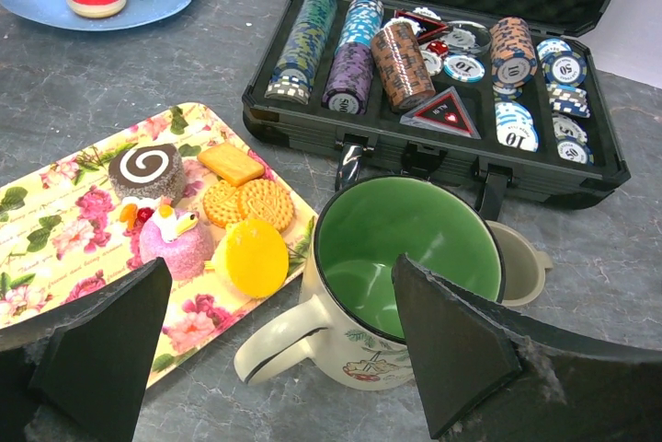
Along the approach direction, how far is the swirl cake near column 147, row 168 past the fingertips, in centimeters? Roughly 15.2 centimeters ahead of the tips.
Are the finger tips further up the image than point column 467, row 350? Yes.
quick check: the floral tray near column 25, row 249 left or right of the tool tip Left, no doubt.
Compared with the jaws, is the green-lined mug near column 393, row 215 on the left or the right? Right for the green-lined mug near column 393, row 215.
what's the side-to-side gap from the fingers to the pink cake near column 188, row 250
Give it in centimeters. My estimate is 6.9 centimeters left.
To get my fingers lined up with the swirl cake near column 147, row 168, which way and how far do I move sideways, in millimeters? Roughly 108 millimeters left.
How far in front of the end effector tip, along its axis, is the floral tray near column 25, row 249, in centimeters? Around 9.8 centimeters forward.
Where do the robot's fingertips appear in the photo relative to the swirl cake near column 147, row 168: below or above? In the photo, the robot's fingertips are below the swirl cake near column 147, row 168.
